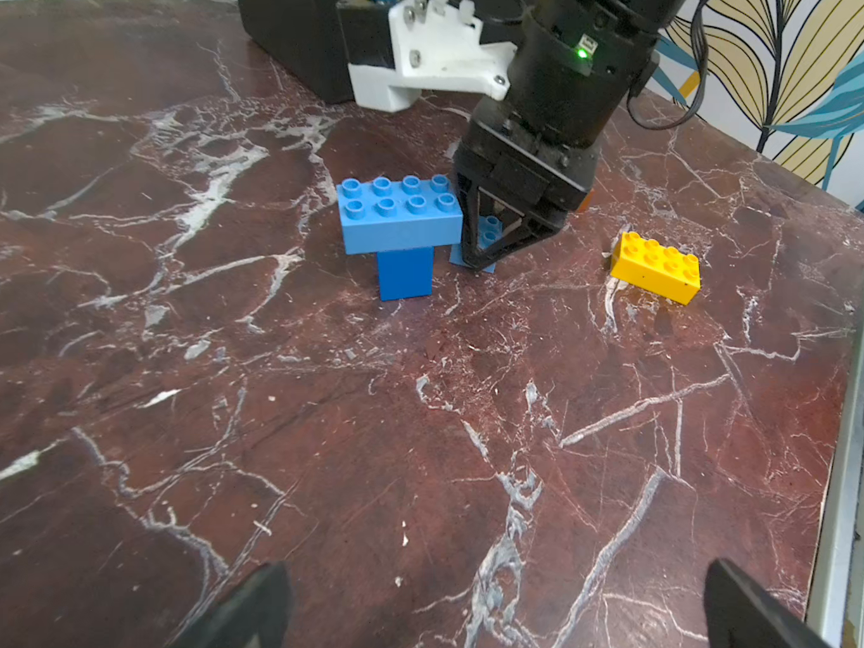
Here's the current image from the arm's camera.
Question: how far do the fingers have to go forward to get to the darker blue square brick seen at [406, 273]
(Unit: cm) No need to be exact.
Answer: 18

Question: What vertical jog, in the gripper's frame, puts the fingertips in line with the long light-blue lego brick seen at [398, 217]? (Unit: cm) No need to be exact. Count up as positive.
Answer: 4

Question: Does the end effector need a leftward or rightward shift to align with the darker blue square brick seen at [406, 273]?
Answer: left

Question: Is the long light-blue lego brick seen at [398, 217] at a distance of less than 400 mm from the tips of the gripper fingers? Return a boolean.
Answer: true

